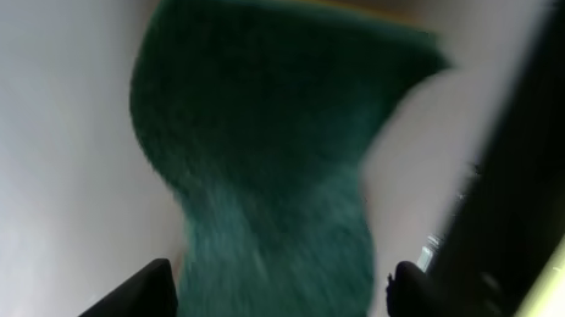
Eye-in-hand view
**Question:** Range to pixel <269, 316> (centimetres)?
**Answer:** 11.8

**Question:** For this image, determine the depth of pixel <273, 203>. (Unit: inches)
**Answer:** 4.1

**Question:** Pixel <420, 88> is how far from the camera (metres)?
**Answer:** 0.118

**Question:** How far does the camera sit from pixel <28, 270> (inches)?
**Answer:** 5.4

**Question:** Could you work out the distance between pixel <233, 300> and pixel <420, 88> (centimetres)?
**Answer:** 8.4

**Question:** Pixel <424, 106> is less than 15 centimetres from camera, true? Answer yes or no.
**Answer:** yes

